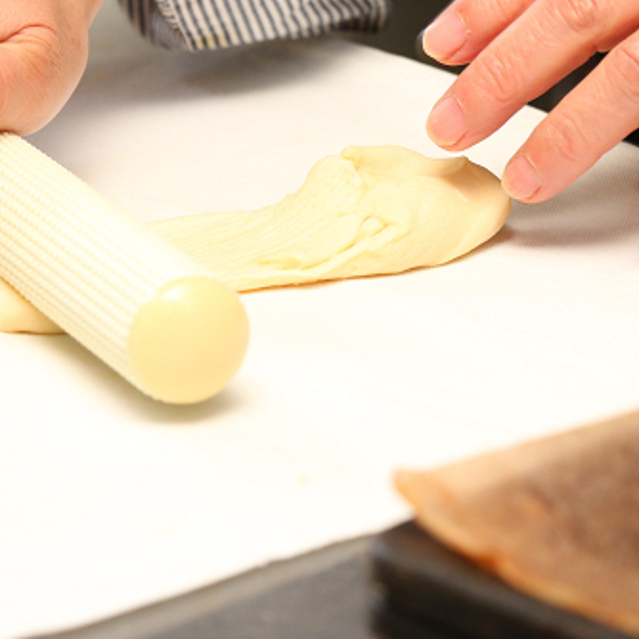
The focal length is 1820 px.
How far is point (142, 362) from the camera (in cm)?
47.6
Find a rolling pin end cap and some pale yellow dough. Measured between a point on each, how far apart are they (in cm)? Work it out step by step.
Rolling pin end cap: pixel (188, 341), depth ≈ 47.2 cm
Pale yellow dough: pixel (337, 222), depth ≈ 56.2 cm
Offset across the image ≈ 5.1 cm
Depth offset = 56.2 − 47.2 = 9.0 cm
Straight-line distance = √(offset across the image² + depth offset²) = √(5.1² + 9.0²) = 10.3 cm
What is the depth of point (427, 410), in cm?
49.5
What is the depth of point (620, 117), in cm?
56.1
